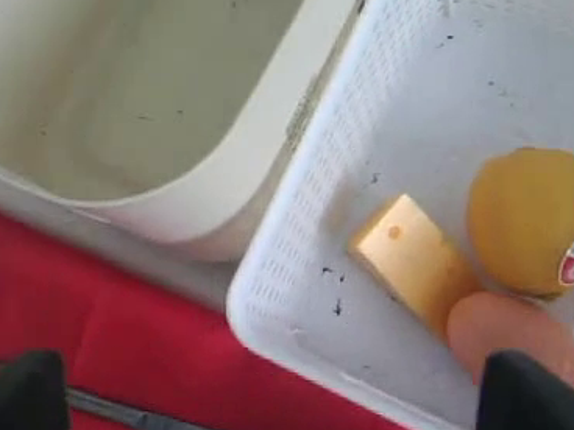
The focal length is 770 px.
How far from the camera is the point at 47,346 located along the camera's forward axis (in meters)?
0.389

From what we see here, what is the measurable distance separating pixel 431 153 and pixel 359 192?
0.131ft

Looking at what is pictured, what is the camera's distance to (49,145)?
420mm

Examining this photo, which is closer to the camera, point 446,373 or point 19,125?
point 446,373

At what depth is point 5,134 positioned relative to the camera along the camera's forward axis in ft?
1.294

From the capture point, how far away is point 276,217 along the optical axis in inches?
11.75

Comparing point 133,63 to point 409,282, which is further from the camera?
point 133,63

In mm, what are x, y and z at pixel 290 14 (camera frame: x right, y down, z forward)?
(2, -109, 414)

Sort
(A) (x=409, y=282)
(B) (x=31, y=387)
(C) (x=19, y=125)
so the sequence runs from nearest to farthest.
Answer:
(B) (x=31, y=387), (A) (x=409, y=282), (C) (x=19, y=125)

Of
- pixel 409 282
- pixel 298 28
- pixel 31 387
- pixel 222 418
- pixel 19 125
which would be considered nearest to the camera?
pixel 31 387

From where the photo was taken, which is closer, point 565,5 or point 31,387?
point 31,387

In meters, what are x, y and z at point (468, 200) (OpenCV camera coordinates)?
(0.079, -0.007, 0.337)

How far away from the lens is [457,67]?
0.388m

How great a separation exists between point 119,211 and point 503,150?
200 mm

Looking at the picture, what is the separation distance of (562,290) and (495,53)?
13.1 centimetres

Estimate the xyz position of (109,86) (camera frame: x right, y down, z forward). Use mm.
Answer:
(-99, -72, 424)

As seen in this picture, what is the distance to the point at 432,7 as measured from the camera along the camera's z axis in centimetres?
38.6

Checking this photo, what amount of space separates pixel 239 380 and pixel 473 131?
0.542 ft

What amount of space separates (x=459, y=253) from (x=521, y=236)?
0.037m

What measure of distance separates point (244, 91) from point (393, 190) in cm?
9.8

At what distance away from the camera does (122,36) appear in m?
0.431

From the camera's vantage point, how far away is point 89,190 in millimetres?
411

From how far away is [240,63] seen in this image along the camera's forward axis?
413mm
